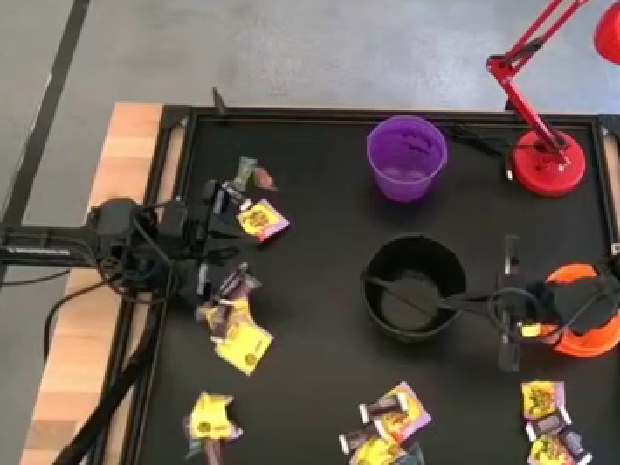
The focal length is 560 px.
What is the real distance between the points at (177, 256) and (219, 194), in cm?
11.3
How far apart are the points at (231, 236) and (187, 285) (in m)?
0.095
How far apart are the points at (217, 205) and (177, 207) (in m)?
0.081
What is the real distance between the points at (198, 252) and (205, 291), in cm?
6.5
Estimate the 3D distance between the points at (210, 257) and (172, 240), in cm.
6.2
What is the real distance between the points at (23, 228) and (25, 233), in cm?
1.0
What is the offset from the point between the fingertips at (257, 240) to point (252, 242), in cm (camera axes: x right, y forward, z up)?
-0.7, -0.6, -0.2
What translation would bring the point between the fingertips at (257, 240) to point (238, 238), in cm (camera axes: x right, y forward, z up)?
-3.0, 0.5, 0.2
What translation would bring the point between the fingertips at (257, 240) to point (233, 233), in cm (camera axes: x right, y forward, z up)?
-3.7, 0.1, 1.0
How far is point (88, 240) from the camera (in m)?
0.862
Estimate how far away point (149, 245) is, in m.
0.845
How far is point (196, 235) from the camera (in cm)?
84.9
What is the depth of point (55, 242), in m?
0.857
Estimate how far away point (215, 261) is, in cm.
83.7
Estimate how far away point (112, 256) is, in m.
0.830
